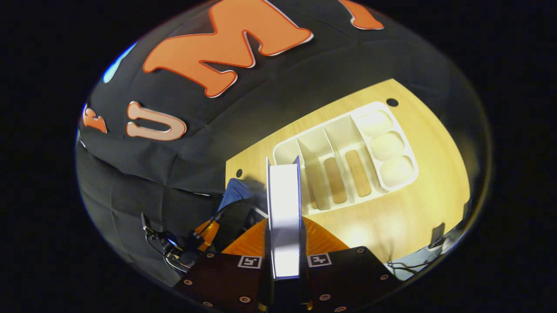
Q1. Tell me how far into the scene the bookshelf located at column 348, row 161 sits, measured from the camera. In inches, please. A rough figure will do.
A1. 17 in.

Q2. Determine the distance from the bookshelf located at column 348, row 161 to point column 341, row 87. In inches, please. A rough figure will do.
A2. 13 in.

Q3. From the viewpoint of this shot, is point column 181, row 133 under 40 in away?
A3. Yes.

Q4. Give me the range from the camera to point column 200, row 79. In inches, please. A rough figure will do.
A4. 11 in.

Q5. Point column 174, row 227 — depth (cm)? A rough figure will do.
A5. 80 cm.

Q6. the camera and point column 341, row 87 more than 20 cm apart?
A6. Yes.

